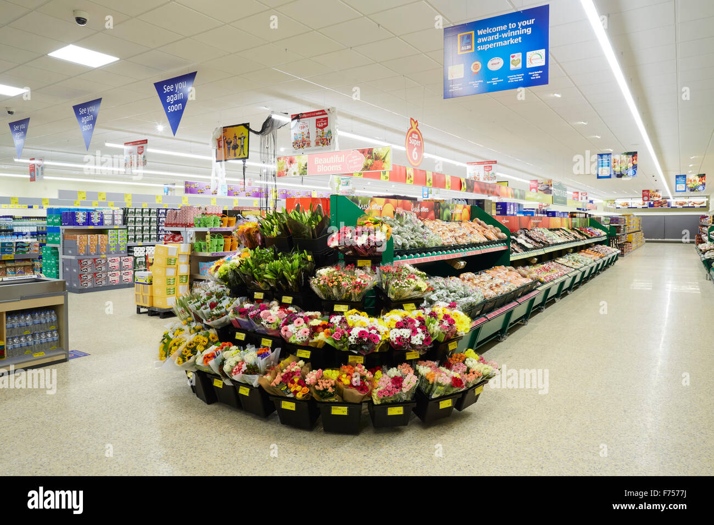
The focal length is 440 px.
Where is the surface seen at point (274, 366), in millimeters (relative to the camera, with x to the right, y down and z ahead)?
(-609, 771, 3291)

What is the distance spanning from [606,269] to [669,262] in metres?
4.55

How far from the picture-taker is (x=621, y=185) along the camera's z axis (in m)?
25.7

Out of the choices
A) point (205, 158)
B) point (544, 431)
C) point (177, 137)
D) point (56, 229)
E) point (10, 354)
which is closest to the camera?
point (544, 431)

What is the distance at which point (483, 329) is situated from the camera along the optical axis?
4766 millimetres

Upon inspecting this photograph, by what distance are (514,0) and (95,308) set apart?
25.4 ft

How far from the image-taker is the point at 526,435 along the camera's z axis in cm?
307

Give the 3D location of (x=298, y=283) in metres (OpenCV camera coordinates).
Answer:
(-0.47, 0.17, 3.56)

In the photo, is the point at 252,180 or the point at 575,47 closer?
the point at 575,47

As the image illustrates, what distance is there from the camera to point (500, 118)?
32.4ft

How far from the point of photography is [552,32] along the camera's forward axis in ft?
18.4

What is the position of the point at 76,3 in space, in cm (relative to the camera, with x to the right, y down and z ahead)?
(-309, -285, 489)

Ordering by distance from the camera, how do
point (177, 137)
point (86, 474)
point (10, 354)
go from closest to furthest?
1. point (86, 474)
2. point (10, 354)
3. point (177, 137)

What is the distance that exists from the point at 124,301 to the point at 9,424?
18.2 ft

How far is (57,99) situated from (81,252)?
3.08 metres

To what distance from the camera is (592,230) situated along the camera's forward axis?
48.0 feet

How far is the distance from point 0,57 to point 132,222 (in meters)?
4.47

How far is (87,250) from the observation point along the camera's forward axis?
9.53 m

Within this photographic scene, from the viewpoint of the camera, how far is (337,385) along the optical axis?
3018 mm

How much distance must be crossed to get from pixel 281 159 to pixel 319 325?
950 cm

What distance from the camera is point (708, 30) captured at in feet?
17.9

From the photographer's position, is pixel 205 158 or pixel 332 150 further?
pixel 205 158

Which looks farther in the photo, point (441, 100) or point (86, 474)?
point (441, 100)
